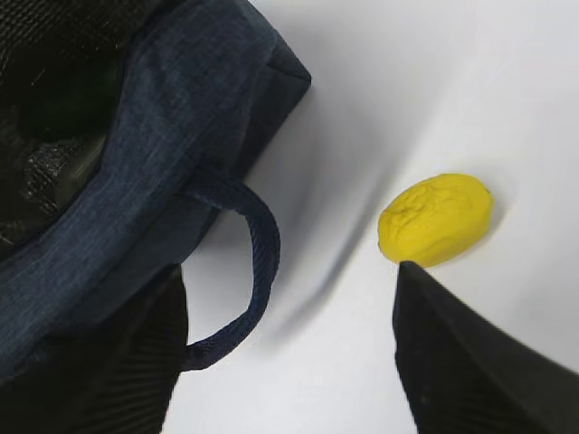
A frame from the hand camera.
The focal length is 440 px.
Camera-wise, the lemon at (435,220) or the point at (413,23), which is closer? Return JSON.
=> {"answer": "lemon at (435,220)"}
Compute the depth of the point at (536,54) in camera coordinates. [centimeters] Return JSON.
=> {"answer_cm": 28.0}
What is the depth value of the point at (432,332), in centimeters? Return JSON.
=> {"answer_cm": 9.0}
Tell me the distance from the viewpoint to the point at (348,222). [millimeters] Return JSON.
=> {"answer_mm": 305}
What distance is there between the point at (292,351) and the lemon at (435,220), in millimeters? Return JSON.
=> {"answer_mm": 135}
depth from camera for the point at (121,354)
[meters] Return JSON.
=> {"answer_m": 0.078}
